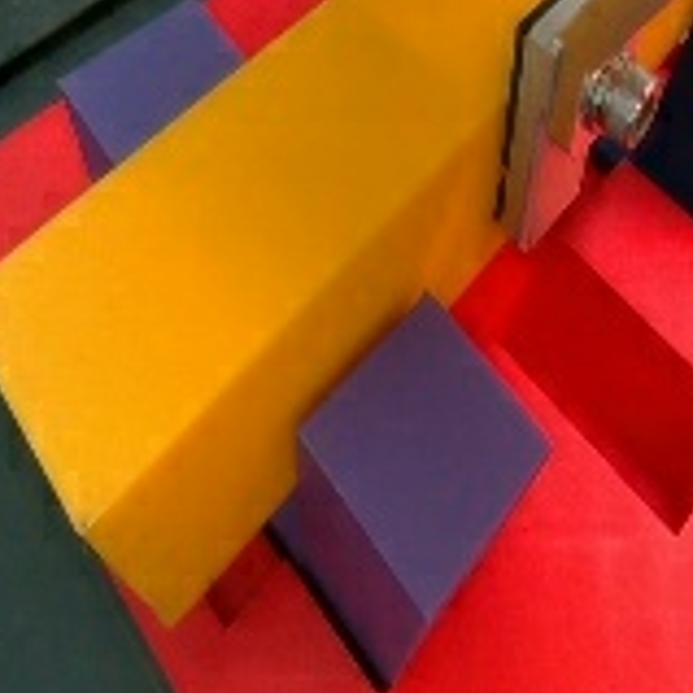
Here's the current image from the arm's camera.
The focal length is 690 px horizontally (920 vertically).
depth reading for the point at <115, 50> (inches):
5.8
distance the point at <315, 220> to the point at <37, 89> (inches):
9.8
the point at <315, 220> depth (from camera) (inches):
4.1
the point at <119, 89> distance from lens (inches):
5.7
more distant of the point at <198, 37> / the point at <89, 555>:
point at <89, 555>
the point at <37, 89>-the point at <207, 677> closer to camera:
point at <207, 677>
